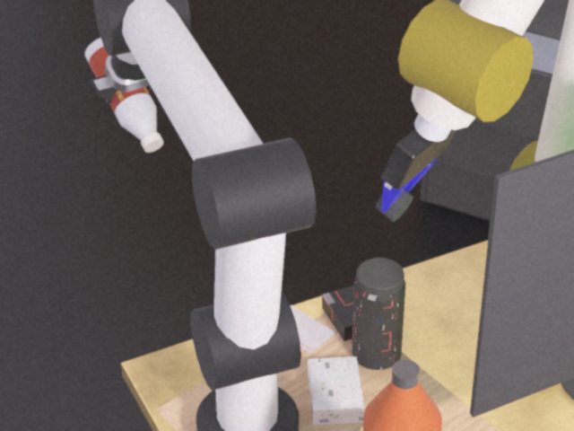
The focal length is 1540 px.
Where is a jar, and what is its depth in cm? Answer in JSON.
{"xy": [378, 313], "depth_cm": 202.9}
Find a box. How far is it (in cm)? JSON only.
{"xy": [334, 391], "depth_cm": 203.4}
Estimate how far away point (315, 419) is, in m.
2.020
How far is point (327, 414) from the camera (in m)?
2.015
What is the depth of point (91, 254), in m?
3.349
